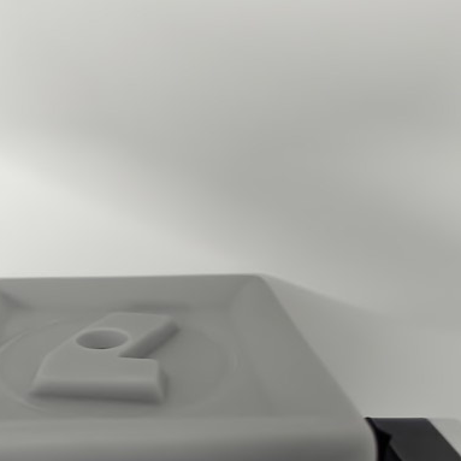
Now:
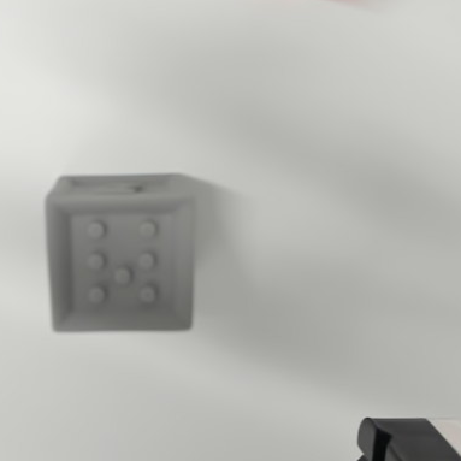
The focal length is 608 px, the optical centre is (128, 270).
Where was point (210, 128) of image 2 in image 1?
[338, 170]
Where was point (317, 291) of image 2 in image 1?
out of view
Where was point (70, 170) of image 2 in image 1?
[1, 267]
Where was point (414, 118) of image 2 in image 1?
out of view
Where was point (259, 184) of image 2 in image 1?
[448, 301]
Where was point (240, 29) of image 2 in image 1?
out of view
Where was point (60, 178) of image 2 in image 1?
out of view
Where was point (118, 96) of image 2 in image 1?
[115, 94]
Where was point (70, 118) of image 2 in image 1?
out of view
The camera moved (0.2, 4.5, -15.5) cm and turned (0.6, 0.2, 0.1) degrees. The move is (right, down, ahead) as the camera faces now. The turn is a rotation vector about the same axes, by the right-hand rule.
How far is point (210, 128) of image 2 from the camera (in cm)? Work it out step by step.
Match in image 1: (338, 170)
Lens distortion: small
With the camera's turn undone = (338, 170) rotated by (-0.6, -0.2, -0.1) degrees = (335, 176)
Shift in x = 335 − 210 = 125 px
Pixels from centre = 335 − 128 = 207 px
Depth = (focal length × move right − pixels from centre × move ahead) / shift = (608 × 0.2 − 207 × (-15.5)) / 125 = (121.6 − (-3208.5)) / 125 = 3330.1 / 125 = 26.6 cm
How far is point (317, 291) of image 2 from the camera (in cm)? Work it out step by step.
Match in image 1: out of view, so can't triangulate
Depth ≈ 28.5 cm
